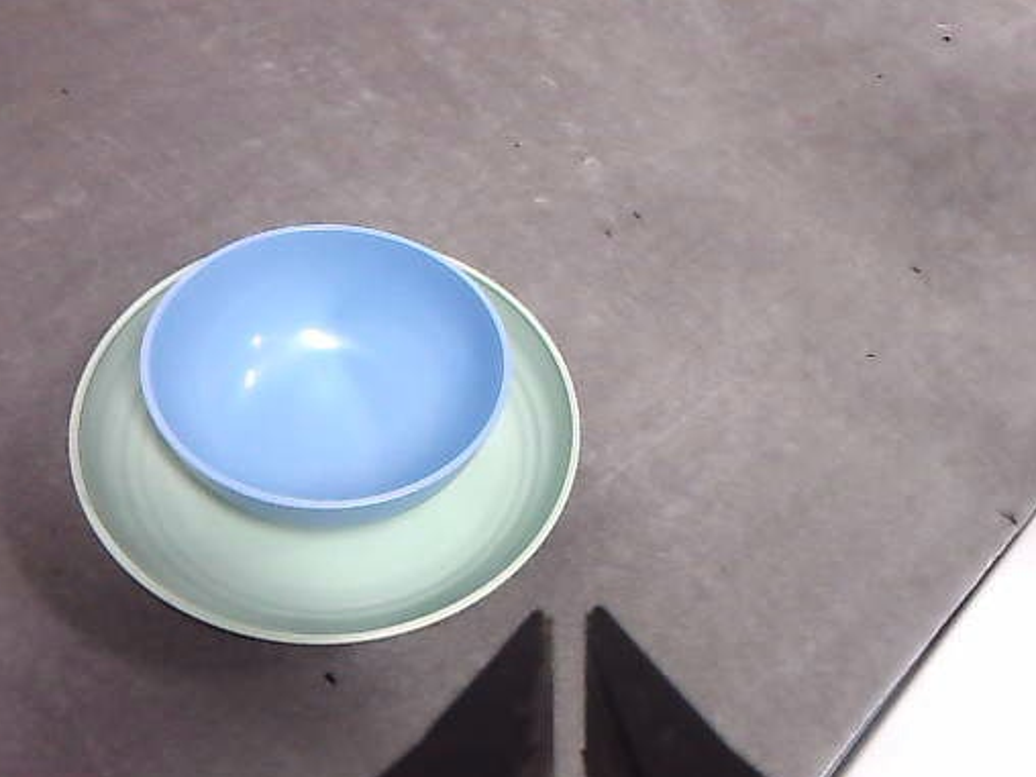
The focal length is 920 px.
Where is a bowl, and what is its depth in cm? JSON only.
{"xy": [325, 361], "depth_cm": 39.5}
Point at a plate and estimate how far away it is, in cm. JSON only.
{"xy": [257, 578], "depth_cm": 33.4}
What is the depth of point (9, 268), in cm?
42.0
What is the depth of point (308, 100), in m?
0.521
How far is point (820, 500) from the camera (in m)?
0.432
